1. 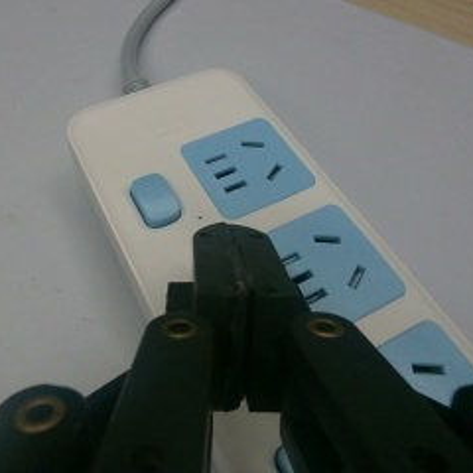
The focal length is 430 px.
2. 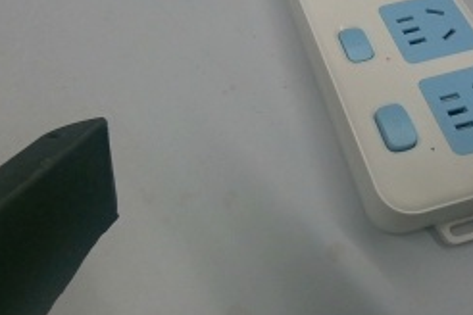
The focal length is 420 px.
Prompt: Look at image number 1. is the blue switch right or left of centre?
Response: Left.

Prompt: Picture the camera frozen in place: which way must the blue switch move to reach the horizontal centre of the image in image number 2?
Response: Left.

